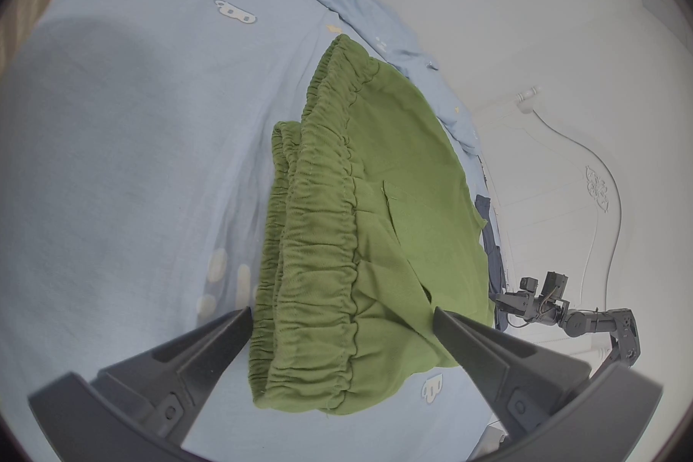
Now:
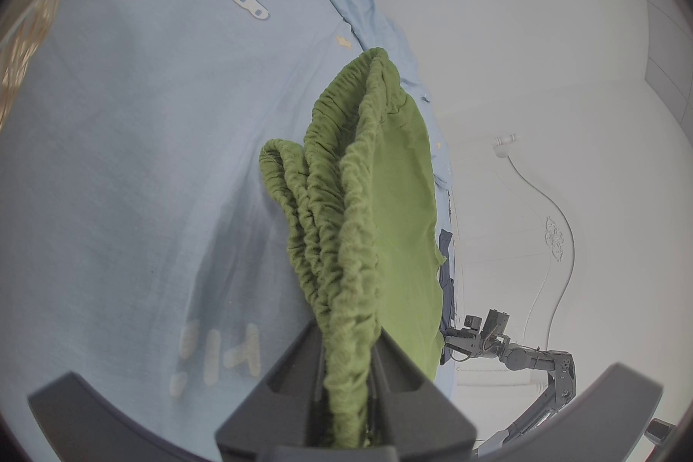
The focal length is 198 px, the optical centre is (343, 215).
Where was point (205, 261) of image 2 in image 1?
[229, 203]
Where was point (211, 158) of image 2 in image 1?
[228, 128]
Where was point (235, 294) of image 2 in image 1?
[257, 231]
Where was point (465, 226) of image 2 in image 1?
[504, 192]
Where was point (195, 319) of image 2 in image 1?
[221, 250]
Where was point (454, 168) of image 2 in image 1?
[482, 134]
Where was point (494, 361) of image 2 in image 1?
[554, 328]
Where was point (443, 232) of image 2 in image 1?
[480, 197]
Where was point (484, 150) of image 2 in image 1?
[508, 109]
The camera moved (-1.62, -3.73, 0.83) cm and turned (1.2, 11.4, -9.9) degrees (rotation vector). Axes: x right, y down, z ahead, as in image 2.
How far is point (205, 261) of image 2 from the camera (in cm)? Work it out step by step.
In image 1: (229, 203)
Lens distortion: too large to triangulate
Estimated depth ≈ 7.6 cm
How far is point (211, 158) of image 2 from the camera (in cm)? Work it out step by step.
In image 1: (228, 128)
Lens distortion: too large to triangulate
Estimated depth ≈ 8.5 cm
